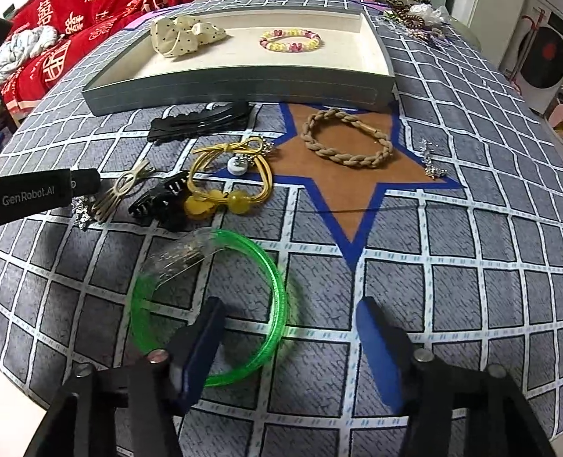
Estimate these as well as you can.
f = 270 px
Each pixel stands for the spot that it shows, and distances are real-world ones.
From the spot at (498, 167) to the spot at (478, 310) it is 133 mm.
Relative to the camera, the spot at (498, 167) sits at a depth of 170 mm.
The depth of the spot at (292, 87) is 189 mm.
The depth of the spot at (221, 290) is 131 mm.
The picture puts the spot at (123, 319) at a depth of 123 mm.
